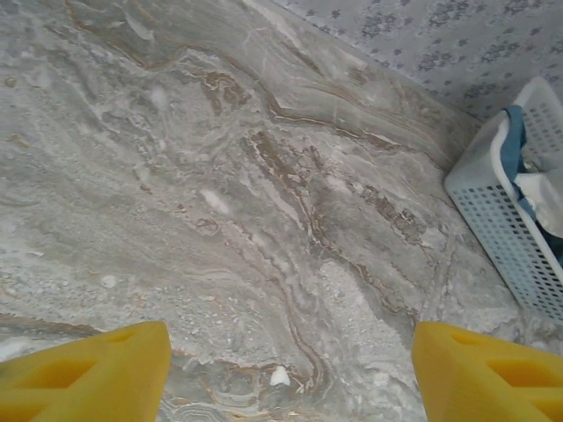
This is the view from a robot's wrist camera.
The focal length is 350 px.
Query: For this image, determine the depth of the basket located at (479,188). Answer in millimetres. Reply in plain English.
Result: 454 mm.
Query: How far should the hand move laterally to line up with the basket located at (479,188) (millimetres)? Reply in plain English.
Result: Roughly 252 mm right for the basket located at (479,188).
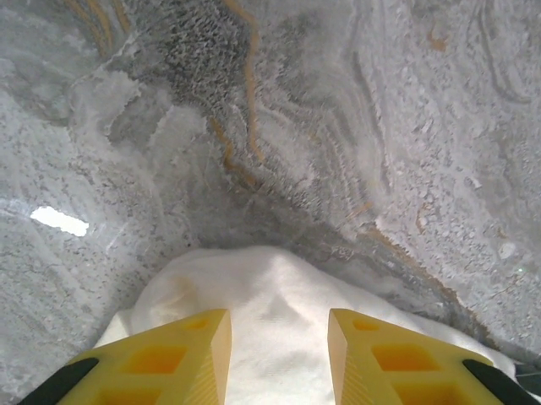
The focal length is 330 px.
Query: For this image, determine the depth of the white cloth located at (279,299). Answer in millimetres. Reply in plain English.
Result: 117 mm.
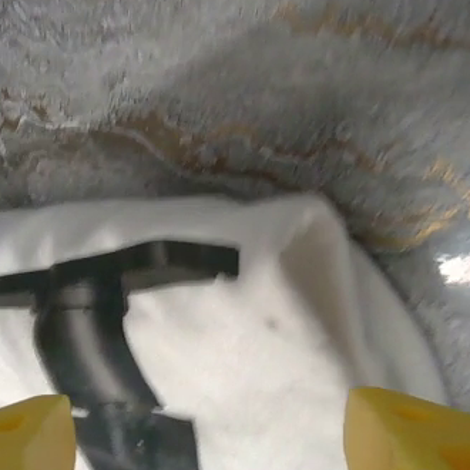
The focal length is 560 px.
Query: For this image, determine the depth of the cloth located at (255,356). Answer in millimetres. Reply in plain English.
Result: 113 mm.
